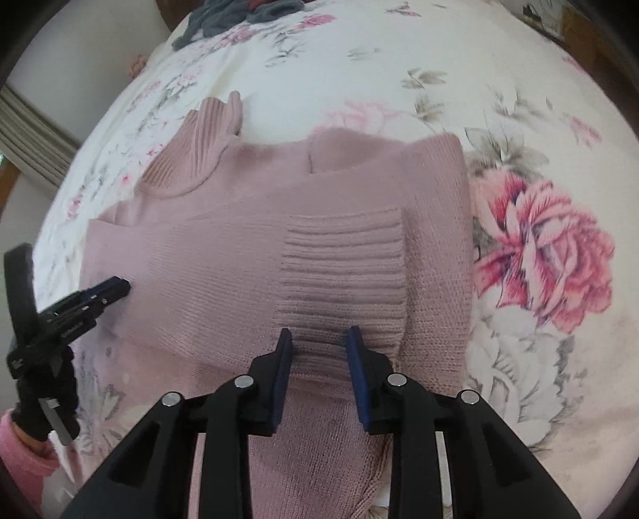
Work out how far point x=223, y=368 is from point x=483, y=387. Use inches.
approx 5.9 in

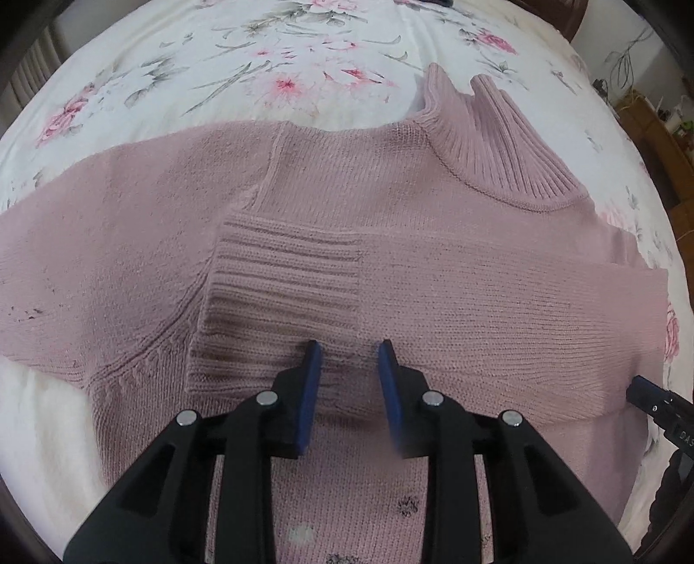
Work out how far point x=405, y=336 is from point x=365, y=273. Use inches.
approx 1.3 in

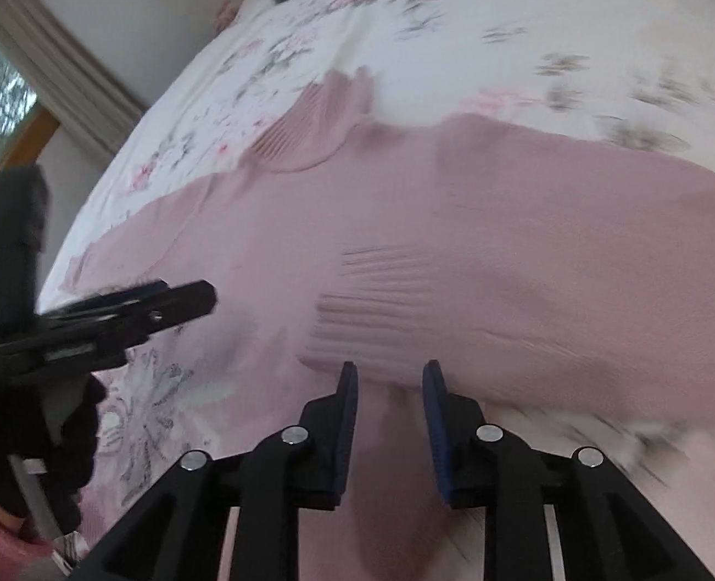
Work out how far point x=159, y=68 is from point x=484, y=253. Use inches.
approx 68.7 in

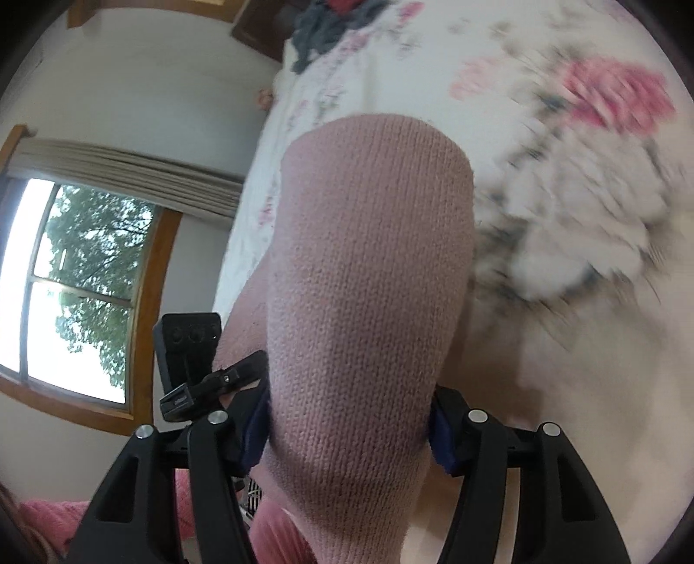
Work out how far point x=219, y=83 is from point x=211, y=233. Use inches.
approx 46.1 in

